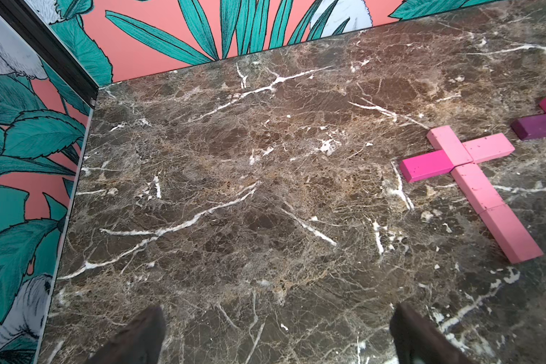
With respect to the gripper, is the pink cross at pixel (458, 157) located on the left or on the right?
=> Right
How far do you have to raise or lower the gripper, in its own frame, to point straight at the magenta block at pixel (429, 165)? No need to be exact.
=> Down 4 cm
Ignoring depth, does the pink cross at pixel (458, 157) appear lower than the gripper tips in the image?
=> No
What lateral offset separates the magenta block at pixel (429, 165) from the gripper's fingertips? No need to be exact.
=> Right 21 cm
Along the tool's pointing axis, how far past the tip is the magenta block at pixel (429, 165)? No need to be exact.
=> Approx. 24 cm
